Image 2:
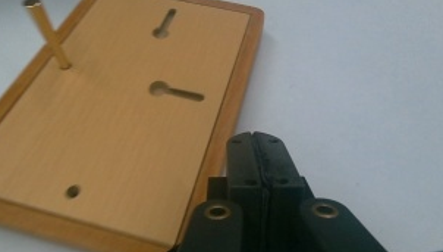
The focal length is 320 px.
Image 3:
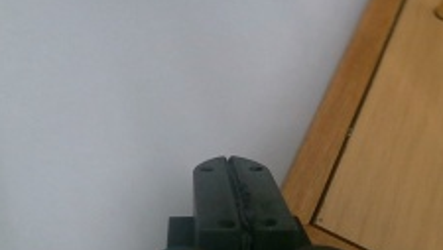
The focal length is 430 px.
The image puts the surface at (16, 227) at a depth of 0.108 metres.
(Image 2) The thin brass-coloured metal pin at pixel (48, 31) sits 0.160 metres from the camera.
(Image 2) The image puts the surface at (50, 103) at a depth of 0.166 metres.
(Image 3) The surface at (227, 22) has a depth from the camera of 0.152 metres.
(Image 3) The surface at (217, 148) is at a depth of 0.127 metres.
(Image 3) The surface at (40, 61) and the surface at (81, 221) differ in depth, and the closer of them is the surface at (81, 221).
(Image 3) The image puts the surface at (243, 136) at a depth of 0.130 metres.
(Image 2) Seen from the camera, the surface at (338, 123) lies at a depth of 0.191 metres.
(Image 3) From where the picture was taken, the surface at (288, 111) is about 0.136 metres away.
